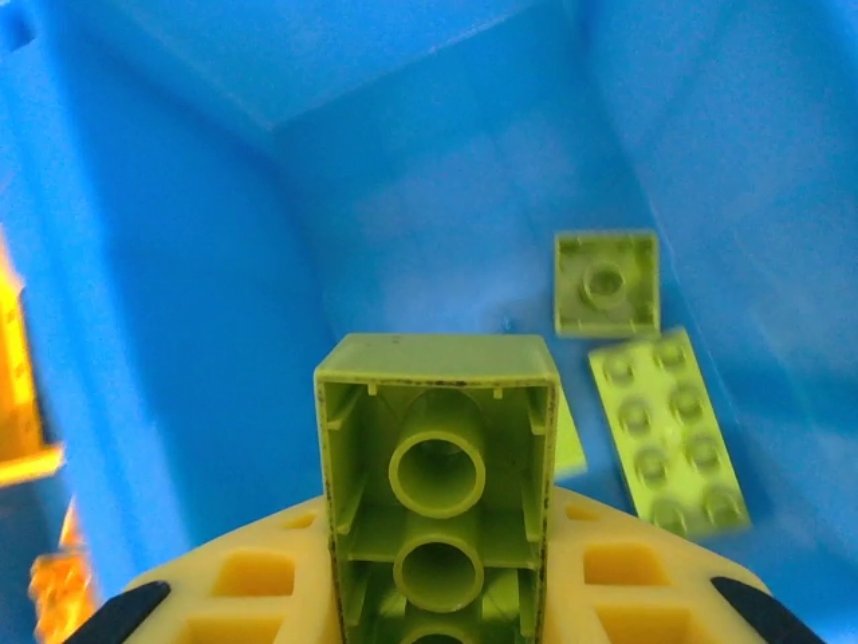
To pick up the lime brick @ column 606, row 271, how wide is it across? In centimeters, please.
The lime brick @ column 606, row 271: about 3.2 centimeters.
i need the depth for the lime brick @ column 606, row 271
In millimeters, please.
Estimated at 167 millimeters.
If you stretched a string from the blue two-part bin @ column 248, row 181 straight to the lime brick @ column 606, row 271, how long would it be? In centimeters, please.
I get 12.3 centimeters.
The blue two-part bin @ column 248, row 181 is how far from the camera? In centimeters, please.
The depth is 17.8 centimeters.
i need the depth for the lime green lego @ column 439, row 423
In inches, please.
It's about 2.6 inches away.
